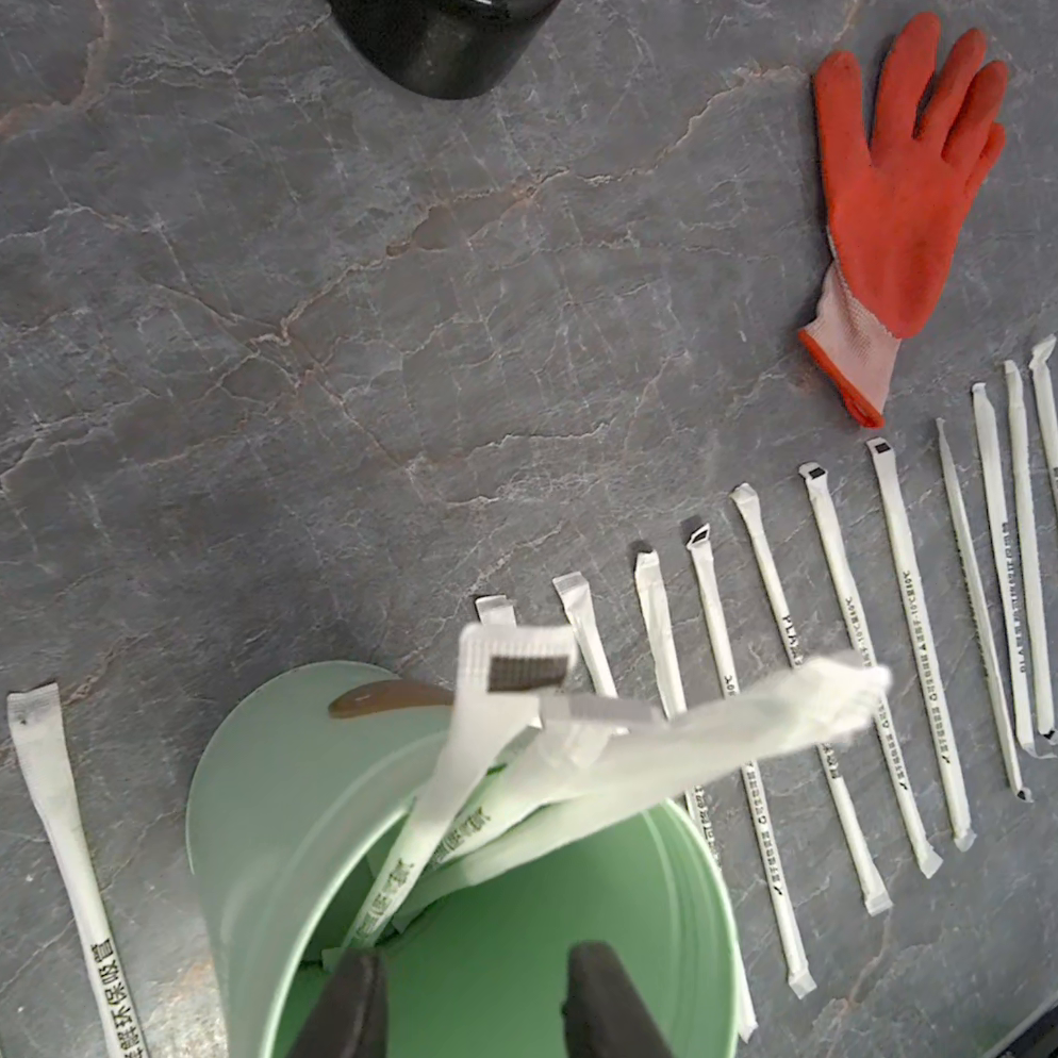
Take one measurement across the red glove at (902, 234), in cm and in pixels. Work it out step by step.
True size ≈ 17.7 cm
Edge pixels: (896, 355), (913, 20)
Size in pixels = √((913 - 896)² + (355 - 20)²) = 335 px
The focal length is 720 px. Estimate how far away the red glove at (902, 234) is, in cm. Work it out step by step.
Depth = focal length · true size / size in pixels = 720 · 17.7 / 335 = 38.0 cm
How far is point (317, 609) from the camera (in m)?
0.275
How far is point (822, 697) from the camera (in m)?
0.080
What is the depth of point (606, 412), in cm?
33.0
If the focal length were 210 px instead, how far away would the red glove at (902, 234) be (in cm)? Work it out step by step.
Depth = focal length · true size / size in pixels = 210 · 17.7 / 335 = 11.1 cm
